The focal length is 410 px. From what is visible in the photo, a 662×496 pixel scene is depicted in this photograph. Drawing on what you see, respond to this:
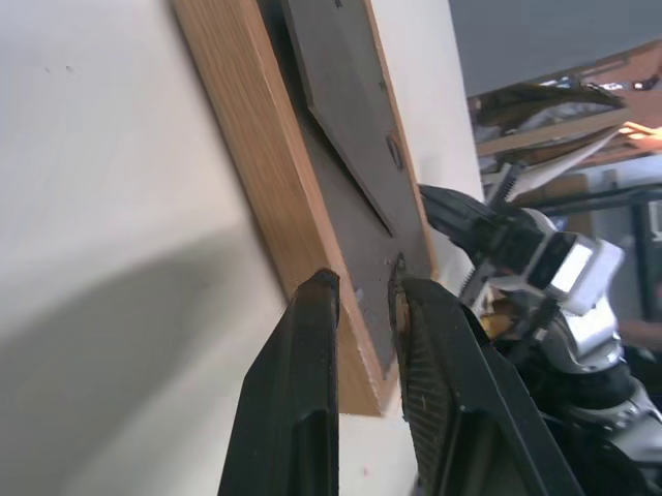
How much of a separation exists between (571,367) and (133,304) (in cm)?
37.0

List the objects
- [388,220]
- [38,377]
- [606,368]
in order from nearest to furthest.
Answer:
[38,377] < [388,220] < [606,368]

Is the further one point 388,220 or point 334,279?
point 388,220

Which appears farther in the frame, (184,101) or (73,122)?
(184,101)

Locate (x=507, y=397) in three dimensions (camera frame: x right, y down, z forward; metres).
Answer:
(0.027, 0.022, 0.062)

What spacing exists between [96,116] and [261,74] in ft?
0.16

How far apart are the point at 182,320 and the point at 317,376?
65mm

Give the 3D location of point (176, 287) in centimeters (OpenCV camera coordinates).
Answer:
(-4.3, 1.0, 11.6)

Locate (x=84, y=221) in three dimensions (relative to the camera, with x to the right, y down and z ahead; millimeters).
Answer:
(-57, -7, 96)

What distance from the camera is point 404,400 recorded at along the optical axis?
0.09 meters

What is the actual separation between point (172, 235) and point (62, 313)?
0.04 metres

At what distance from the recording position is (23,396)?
0.268 feet

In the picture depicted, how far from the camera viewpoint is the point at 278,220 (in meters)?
0.14

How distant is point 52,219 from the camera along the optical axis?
0.296 feet

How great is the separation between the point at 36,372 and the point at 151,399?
2.9 centimetres

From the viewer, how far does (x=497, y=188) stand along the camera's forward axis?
305 mm

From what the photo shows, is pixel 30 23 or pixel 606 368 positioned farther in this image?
pixel 606 368

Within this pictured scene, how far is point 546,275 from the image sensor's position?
0.24 m

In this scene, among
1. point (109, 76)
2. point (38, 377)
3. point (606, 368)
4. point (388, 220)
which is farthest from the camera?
point (606, 368)

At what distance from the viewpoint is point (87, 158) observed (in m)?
0.10

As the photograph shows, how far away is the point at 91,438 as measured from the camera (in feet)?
0.30

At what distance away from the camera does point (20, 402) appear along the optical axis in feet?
0.27
